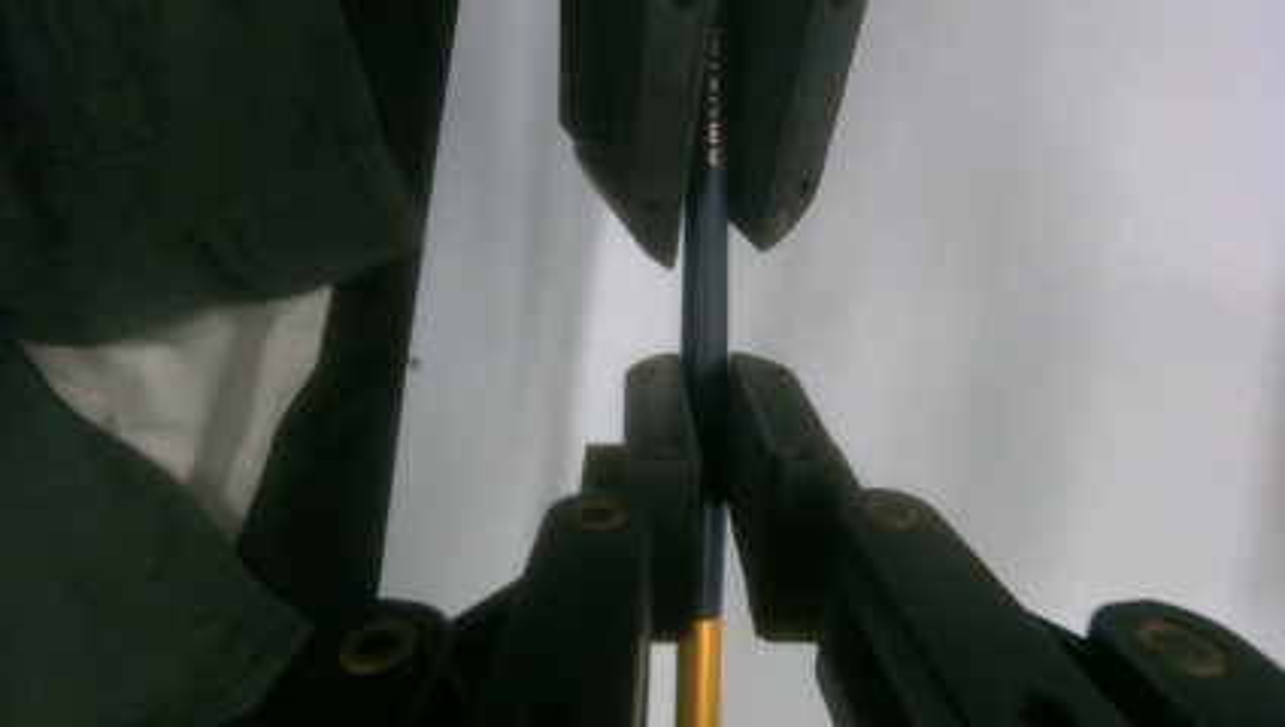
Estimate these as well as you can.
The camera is 177 mm above the tabletop.
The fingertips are 68 mm off the tabletop.
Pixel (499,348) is 0 mm above the tabletop.
